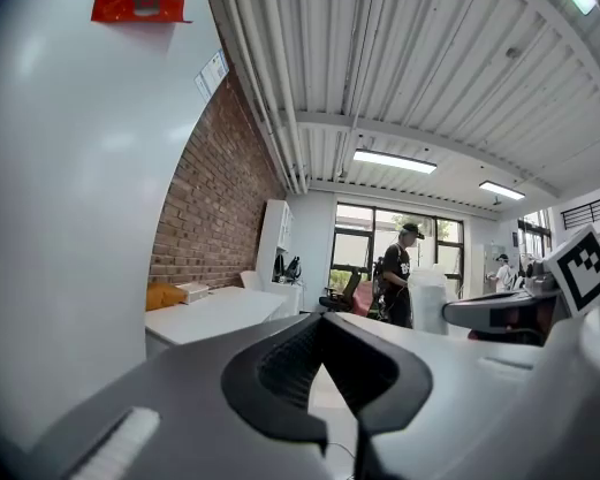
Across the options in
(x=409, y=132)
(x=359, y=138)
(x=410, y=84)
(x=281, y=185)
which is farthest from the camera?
(x=281, y=185)

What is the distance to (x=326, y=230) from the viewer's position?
363.6 cm

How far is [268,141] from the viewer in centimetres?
214.7

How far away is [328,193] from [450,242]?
3.555 metres

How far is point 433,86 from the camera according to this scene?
110.1 cm

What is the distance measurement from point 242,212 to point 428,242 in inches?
169.23

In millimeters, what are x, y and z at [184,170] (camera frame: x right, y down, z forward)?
(-730, -419, 961)

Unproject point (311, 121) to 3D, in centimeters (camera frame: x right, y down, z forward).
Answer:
(10.6, -141.4, 181.4)

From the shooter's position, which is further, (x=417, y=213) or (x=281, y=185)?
(x=417, y=213)

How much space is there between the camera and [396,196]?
3.515 metres

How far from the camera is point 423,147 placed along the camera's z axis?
2.010 meters

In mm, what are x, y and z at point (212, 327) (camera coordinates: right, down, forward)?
(-411, 405, 737)

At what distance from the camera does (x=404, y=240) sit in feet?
4.949

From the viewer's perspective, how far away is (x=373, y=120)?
1742mm

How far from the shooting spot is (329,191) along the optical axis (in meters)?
3.723

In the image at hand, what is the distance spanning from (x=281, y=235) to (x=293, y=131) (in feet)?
4.484

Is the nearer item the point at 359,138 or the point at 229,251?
the point at 229,251

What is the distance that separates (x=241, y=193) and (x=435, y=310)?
6.139 feet

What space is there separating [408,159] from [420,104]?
2.360 feet

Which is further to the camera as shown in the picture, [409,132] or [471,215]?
[471,215]

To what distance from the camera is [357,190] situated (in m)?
3.581

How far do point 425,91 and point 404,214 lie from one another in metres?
3.110

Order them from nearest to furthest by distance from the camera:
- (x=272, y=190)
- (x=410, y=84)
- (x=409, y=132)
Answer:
(x=410, y=84) < (x=409, y=132) < (x=272, y=190)
